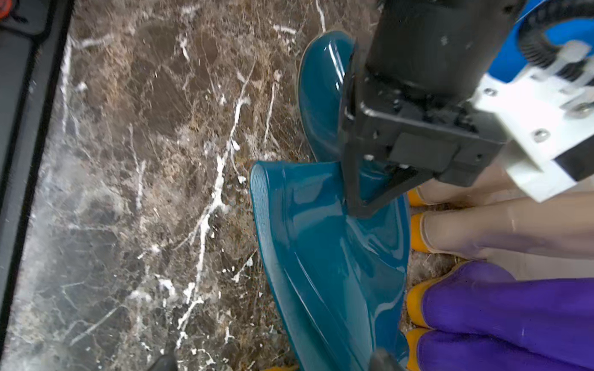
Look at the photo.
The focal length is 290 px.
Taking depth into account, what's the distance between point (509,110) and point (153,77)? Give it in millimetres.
314 millimetres
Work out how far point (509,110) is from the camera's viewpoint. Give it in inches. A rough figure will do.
6 inches
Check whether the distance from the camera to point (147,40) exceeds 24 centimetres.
yes
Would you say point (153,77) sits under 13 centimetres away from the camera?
no
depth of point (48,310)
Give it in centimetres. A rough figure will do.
22 centimetres
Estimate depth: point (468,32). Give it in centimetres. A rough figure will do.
13 centimetres
